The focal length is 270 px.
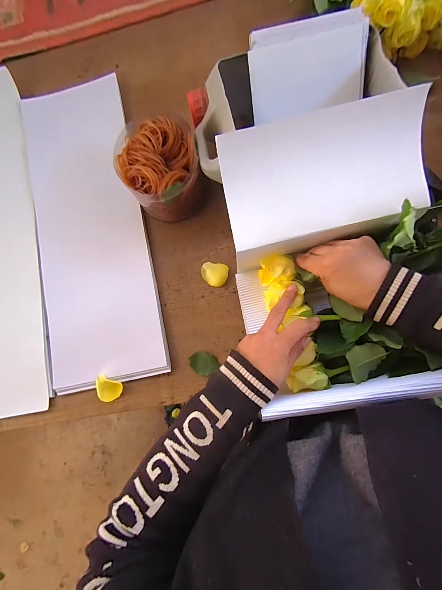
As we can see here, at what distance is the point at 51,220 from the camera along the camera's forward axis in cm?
51.0

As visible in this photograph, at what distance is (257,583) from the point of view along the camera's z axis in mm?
152

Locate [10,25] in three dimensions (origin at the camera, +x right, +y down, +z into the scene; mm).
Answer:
(-458, -583, 591)

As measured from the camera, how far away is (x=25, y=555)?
1.264m

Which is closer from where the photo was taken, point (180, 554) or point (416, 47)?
point (180, 554)

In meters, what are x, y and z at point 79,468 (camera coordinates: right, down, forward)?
(-0.717, 0.880, 1.292)

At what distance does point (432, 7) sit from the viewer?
0.437 metres

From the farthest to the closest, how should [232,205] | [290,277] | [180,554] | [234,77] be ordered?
1. [234,77]
2. [290,277]
3. [232,205]
4. [180,554]

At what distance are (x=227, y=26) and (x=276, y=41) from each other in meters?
0.258

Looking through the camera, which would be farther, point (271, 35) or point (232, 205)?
point (271, 35)

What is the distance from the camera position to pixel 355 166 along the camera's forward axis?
29.9cm

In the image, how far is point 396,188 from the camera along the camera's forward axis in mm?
295

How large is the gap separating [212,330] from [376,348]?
24.9 cm

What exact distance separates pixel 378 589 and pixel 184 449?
0.169 metres

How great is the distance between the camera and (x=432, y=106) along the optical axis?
0.485 meters

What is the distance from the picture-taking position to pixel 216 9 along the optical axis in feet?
1.849

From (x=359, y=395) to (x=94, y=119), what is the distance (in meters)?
0.643

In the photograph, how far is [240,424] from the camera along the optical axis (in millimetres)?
258

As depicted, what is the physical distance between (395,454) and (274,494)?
93mm

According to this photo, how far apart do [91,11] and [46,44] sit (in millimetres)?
119

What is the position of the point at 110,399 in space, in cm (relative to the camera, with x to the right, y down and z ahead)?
(-19.0, 18.1, 44.6)

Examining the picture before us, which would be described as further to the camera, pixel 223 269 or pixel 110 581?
pixel 223 269

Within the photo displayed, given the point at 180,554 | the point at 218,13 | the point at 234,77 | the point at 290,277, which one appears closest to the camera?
the point at 180,554
